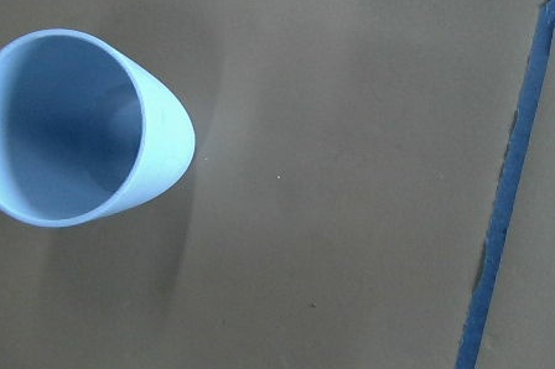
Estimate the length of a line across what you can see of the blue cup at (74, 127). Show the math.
Actual size ≈ 7.9 cm
Edge pixels: (42, 32), (104, 216)
Size in pixels = sqrt((104 - 42)^2 + (216 - 32)^2) = 194 px
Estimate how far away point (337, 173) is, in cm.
31.9
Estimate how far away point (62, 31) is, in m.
0.230
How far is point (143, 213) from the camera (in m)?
0.332
